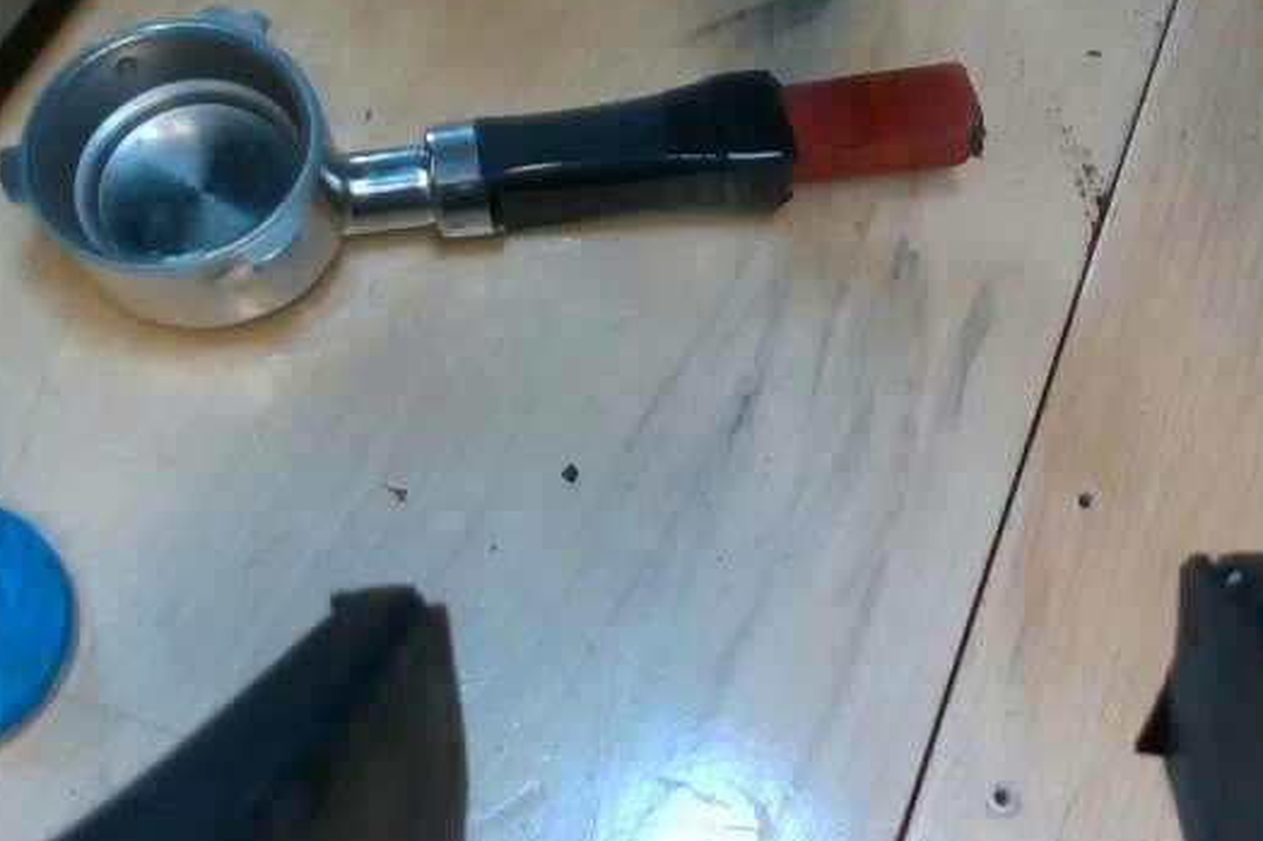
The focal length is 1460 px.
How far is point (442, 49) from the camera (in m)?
0.365
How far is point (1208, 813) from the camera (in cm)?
11.2
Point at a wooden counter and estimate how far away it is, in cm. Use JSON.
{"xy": [779, 463], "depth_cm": 32.7}
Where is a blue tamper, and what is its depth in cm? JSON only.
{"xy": [13, 620], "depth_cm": 27.7}
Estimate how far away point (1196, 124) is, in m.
0.380
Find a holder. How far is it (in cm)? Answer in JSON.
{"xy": [502, 162], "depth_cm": 32.6}
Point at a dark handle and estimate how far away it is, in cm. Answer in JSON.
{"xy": [615, 155], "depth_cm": 32.9}
